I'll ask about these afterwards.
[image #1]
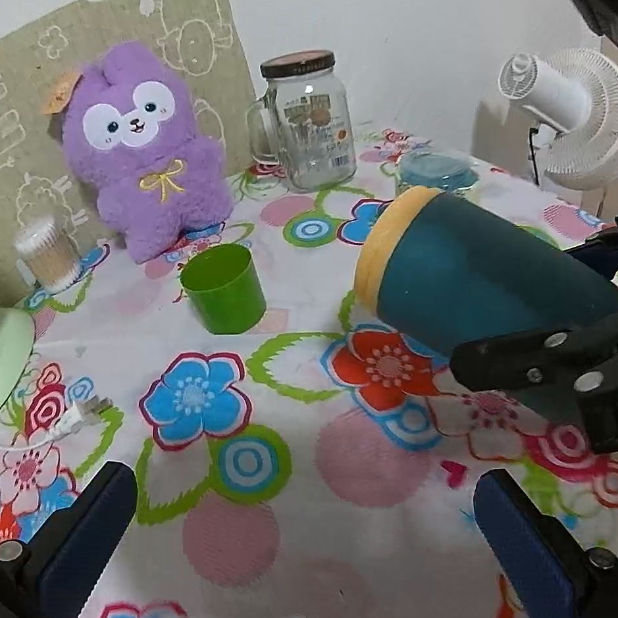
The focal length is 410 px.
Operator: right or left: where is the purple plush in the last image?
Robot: Left
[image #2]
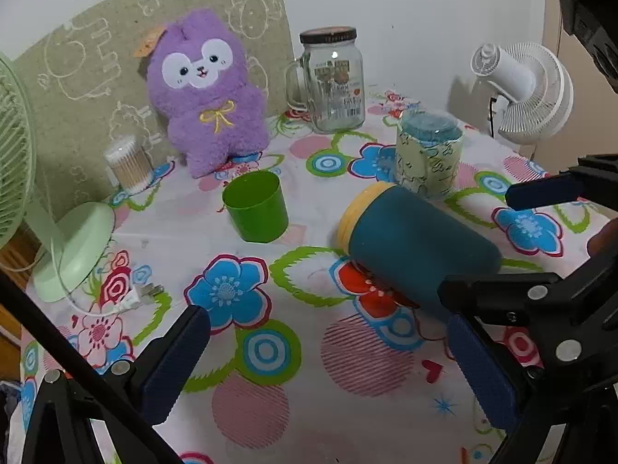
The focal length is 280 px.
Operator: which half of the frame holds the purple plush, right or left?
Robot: Left
